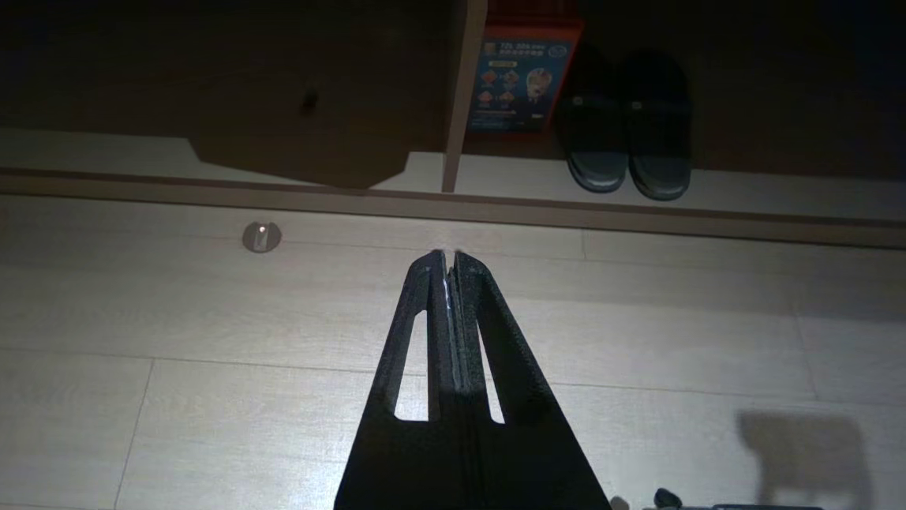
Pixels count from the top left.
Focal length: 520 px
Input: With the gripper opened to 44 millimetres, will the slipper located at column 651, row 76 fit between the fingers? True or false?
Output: false
